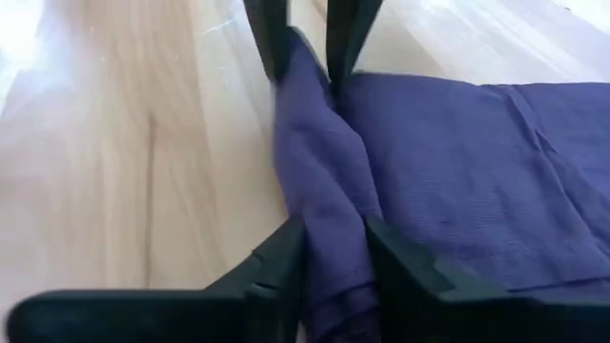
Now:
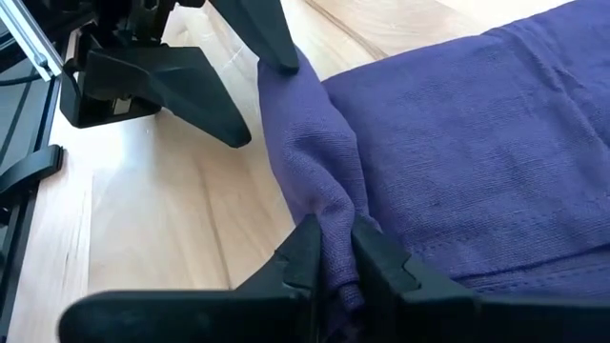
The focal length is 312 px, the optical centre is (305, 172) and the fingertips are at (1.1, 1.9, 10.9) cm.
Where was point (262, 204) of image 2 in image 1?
[209, 176]
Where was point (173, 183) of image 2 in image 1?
[114, 125]
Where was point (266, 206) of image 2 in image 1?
[213, 179]
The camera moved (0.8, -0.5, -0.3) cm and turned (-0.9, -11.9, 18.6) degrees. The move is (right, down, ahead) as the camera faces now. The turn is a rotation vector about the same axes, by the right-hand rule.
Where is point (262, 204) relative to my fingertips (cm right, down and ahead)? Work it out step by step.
In image 1: (209, 176)
Lens distortion: small
Without the rotation = (209, 176) rotated by (0.9, 11.9, -18.6) degrees = (281, 190)
Parallax in x = 281 - 262 = 19 px
Pixels from centre = 281 - 305 = -24 px
Depth = (focal length * move right - pixels from centre * move ahead) / parallax = (312 * 0.8 - (-24) * (-0.3)) / 19 = (249.6 - 7.2) / 19 = 242.4 / 19 = 12.8 cm
Right of the camera = (x - centre x) * depth / focal length = (262 - 305) * 12.8 / 312 = -1.8 cm
Down from the camera = (y - centre y) * depth / focal length = (204 - 172) * 12.8 / 312 = 1.3 cm
Offset = (right, down, depth) - fingertips = (-1.8, 1.3, 12.8) - (1.1, 1.9, 10.9) = (-2.9, -0.6, 1.9) cm
Would closing now pinch that exact spot? no
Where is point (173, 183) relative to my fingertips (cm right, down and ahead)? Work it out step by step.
In image 1: (114, 125)
Lens distortion: small
Without the rotation = (114, 125) rotated by (0.9, 11.9, -18.6) degrees = (188, 172)
Parallax in x = 188 - 173 = 15 px
Pixels from centre = 188 - 305 = -117 px
Depth = (focal length * move right - pixels from centre * move ahead) / parallax = (312 * 0.8 - (-117) * (-0.3)) / 15 = (249.6 - 35.1) / 15 = 214.5 / 15 = 14.3 cm
Right of the camera = (x - centre x) * depth / focal length = (173 - 305) * 14.3 / 312 = -6.1 cm
Down from the camera = (y - centre y) * depth / focal length = (183 - 172) * 14.3 / 312 = 0.5 cm
Offset = (right, down, depth) - fingertips = (-6.1, 0.5, 14.3) - (1.1, 1.9, 10.9) = (-7.2, -1.4, 3.4) cm
Would closing now pinch that exact spot? no
